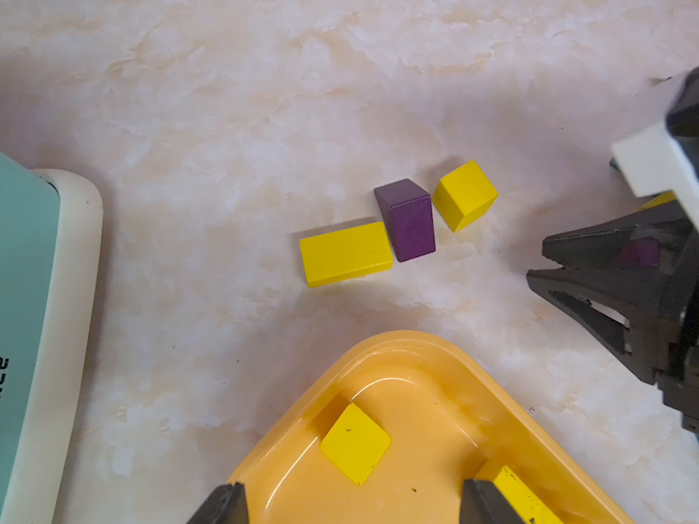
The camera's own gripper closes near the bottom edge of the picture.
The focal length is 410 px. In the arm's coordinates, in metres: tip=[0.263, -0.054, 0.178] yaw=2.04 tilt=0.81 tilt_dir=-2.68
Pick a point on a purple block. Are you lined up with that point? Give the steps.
Purple block: at (403, 202)
Going straight down, the gripper lands at: (348, 463)
Gap right in the picture ≈ 0.037 m
Gap up in the picture ≈ 0.150 m
Picture right, in the arm's axes = (cos(yaw), sin(yaw)) = (cos(2.04), sin(2.04)) = (-0.452, 0.892)
Picture up, in the arm's axes = (-sin(yaw), cos(yaw)) = (-0.892, -0.452)
Move = gap right × picture right + gap up × picture up = 0.037 × (-0.452, 0.892) + 0.150 × (-0.892, -0.452) = (-0.151, -0.035) m
Target = tip + move = (0.263, -0.054) + (-0.151, -0.035) = (0.112, -0.089) m
Length of the move = √((-0.151)² + (-0.035)²) = 0.155 m
Lined up (within 0.02 m)? 0.155 ≥ 0.02, so no
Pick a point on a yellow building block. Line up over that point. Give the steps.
Yellow building block: at (464, 194)
Going straight down, the gripper lands at: (348, 463)
Gap right in the picture ≈ 0.078 m
Gap up in the picture ≈ 0.156 m
Picture right, in the arm's axes = (cos(yaw), sin(yaw)) = (cos(2.04), sin(2.04)) = (-0.452, 0.892)
Picture up, in the arm's axes = (-sin(yaw), cos(yaw)) = (-0.892, -0.452)
Move = gap right × picture right + gap up × picture up = 0.078 × (-0.452, 0.892) + 0.156 × (-0.892, -0.452) = (-0.174, -0.001) m
Target = tip + move = (0.263, -0.054) + (-0.174, -0.001) = (0.089, -0.055) m
Length of the move = √((-0.174)² + (-0.001)²) = 0.174 m
Already lined up (within 0.02 m)? 0.174 ≥ 0.02, so no
